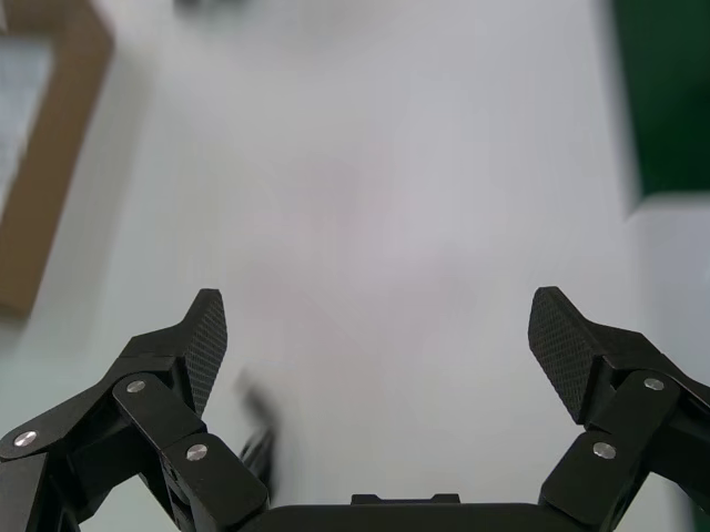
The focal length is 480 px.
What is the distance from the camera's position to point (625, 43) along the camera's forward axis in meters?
0.337

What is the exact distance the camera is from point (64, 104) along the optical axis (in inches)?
12.44

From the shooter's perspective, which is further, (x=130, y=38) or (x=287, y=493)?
(x=130, y=38)

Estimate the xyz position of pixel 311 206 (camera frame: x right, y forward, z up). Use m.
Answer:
(-0.028, 0.312, 0.038)

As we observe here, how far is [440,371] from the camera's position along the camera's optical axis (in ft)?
0.908

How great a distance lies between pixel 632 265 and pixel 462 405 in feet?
0.431

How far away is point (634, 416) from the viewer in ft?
0.309

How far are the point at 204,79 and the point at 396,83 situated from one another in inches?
5.46

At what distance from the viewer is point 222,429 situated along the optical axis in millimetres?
276

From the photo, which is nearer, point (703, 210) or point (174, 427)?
point (174, 427)

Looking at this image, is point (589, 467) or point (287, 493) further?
point (287, 493)

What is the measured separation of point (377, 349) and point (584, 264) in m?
0.133

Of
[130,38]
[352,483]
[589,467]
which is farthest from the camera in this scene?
[130,38]

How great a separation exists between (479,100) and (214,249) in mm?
203

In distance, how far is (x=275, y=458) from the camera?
0.269m

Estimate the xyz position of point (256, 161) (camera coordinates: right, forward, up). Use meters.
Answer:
(-0.066, 0.325, 0.071)

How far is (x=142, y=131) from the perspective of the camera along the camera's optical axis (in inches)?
13.29

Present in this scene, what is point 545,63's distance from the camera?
33.4 cm

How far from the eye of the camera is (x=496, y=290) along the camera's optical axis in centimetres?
28.8

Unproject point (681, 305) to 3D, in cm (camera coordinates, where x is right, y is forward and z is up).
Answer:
(18.7, 27.8, -2.3)

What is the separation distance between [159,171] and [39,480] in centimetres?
27.9

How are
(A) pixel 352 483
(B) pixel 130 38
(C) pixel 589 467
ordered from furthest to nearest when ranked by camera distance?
1. (B) pixel 130 38
2. (A) pixel 352 483
3. (C) pixel 589 467

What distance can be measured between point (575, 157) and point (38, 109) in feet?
1.124
